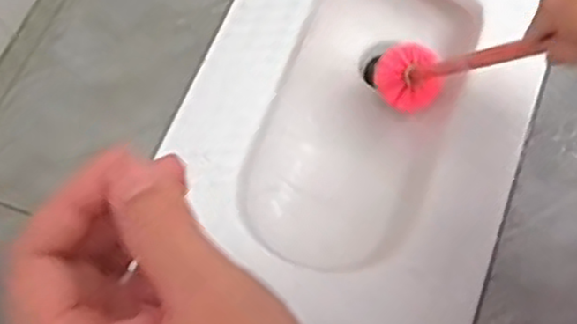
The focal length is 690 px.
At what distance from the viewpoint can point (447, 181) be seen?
80.9 centimetres

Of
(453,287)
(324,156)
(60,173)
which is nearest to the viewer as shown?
(453,287)

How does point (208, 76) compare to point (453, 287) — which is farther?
point (208, 76)

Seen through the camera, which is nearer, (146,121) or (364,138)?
(146,121)

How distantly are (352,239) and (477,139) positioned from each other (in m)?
0.25

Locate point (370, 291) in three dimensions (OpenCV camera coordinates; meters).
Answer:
(0.094, 0.145, 0.777)

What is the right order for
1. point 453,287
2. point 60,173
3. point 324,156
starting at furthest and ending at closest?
point 324,156, point 60,173, point 453,287

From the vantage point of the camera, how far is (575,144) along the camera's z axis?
809 mm

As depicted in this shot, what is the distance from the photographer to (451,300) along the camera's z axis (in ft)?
2.52

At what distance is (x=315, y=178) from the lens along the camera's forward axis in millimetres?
961

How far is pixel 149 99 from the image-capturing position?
0.89 metres

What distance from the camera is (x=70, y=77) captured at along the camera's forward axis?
891 millimetres

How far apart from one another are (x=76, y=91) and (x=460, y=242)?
0.50 m

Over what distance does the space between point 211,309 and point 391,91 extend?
2.563 feet

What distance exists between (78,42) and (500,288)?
59.7 cm

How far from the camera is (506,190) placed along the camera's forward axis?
799 millimetres

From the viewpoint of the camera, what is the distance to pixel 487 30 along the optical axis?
0.89 metres

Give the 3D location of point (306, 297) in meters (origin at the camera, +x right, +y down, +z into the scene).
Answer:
(0.022, 0.149, 0.778)

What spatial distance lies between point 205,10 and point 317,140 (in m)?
0.23

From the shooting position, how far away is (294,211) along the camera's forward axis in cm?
93.7

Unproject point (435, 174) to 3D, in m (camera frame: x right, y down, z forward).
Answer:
(0.177, 0.016, 0.814)

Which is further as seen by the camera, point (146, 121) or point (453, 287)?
point (146, 121)

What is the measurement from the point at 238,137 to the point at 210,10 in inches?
7.41
